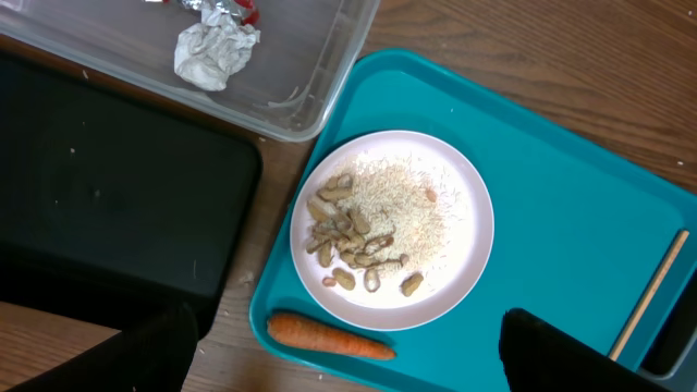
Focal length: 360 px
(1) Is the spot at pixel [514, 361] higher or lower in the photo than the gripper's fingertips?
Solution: The spot at pixel [514, 361] is lower in the photo.
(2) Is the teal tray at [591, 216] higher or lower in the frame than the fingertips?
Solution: In the frame, the teal tray at [591, 216] appears higher than the fingertips.
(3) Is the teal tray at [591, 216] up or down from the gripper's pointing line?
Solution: In the gripper frame, the vertical direction toward the teal tray at [591, 216] is down.
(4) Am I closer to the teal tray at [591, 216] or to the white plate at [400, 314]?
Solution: Out of the teal tray and the white plate, the TCP is closer to the white plate.
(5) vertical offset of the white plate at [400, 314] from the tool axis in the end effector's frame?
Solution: In gripper coordinates, the vertical correction needed to align with the white plate at [400, 314] is 18.1 cm down.
